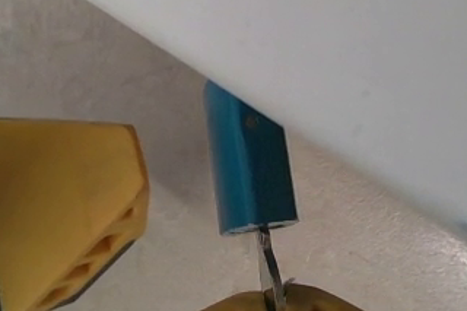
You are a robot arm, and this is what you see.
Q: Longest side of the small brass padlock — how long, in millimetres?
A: not in view
Q: Say the depth of the padlock. Measure in millimetres.
A: 85 mm
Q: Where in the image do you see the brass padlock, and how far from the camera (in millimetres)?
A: not in this picture
